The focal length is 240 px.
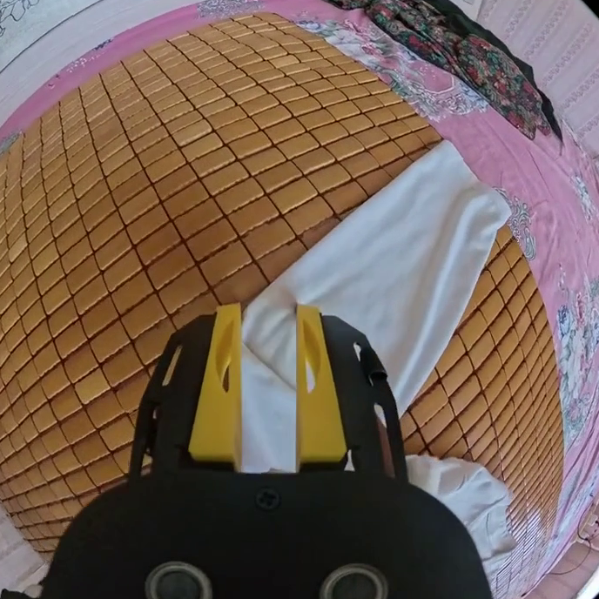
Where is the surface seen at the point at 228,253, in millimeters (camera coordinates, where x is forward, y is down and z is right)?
(179, -35, -53)

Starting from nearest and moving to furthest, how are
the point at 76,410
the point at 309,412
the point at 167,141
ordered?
the point at 309,412 → the point at 76,410 → the point at 167,141

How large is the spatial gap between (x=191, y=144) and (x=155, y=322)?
0.168 metres

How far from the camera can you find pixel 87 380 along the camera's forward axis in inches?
5.81

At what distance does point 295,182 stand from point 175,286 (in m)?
0.131

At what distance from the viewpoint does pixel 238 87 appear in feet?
0.693

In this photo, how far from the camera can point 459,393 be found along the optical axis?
0.190 meters

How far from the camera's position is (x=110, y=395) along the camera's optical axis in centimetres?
14.9

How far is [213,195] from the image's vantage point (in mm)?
185

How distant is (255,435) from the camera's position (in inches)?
6.26

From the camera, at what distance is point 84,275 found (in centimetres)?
15.9

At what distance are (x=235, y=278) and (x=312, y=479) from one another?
0.150 m

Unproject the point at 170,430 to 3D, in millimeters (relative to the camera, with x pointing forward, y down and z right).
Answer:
(57, 37, -36)

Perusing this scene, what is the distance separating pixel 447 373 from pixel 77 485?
361 mm

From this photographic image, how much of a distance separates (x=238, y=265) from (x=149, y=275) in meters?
0.073

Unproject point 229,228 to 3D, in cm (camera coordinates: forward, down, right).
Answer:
(18.2, -5.6, -5.4)

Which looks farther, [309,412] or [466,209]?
[466,209]

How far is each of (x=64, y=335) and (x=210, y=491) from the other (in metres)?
0.216

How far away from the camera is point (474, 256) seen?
20.8 centimetres

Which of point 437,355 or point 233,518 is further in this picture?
point 437,355

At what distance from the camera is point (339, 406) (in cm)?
7.1

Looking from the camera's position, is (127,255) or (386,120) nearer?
(127,255)

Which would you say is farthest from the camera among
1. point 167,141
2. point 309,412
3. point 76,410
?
point 167,141
